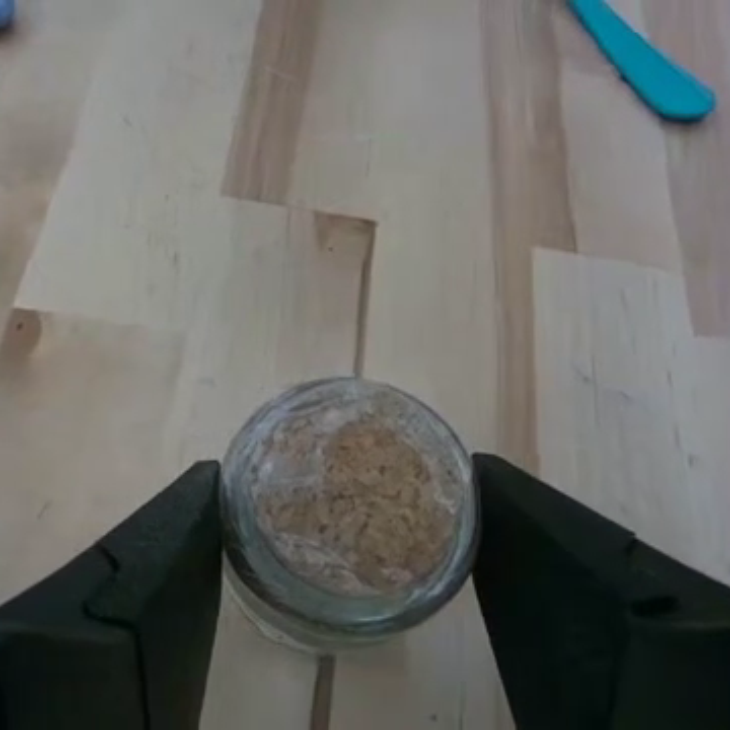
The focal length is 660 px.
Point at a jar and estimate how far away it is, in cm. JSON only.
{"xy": [347, 489], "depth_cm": 8.7}
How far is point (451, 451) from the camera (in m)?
0.092
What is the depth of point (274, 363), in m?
0.160
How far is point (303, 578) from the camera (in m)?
0.084
